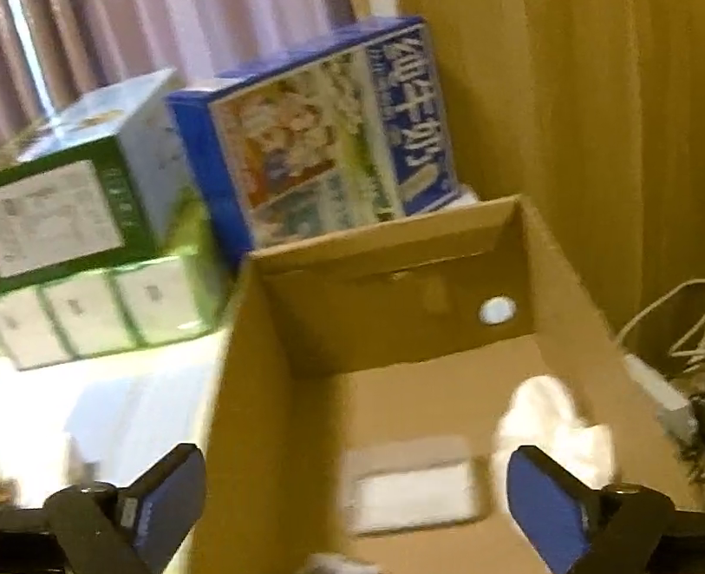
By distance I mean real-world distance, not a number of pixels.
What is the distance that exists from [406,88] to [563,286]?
14.61 inches

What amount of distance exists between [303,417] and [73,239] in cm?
29.0

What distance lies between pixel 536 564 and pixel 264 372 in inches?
8.94

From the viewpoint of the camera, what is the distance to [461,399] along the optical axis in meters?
0.491

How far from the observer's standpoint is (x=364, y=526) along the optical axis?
1.330 ft

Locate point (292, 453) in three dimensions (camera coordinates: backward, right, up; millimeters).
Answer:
(-470, -45, -123)

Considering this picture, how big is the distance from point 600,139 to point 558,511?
2.644 feet

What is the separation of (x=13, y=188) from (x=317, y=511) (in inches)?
16.35

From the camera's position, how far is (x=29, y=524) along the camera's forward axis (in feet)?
0.260

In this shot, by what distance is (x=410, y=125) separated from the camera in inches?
27.75

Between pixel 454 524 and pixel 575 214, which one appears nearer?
pixel 454 524

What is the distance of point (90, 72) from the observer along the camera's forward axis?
147.3 cm

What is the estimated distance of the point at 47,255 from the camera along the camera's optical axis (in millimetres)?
601

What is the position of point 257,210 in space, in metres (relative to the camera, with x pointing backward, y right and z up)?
(-0.617, -0.091, 0.073)

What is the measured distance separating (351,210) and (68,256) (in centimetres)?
29.7

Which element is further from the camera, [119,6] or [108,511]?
[119,6]

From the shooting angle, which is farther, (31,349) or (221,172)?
(31,349)

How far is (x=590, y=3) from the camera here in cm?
71.8

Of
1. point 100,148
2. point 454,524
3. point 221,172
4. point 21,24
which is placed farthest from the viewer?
point 21,24

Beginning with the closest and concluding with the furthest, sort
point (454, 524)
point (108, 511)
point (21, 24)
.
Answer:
point (108, 511) → point (454, 524) → point (21, 24)

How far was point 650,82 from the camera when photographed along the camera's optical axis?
775 millimetres

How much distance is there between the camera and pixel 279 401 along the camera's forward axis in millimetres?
483

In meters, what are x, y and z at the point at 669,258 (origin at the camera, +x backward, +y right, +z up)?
(-0.920, 0.490, 0.046)
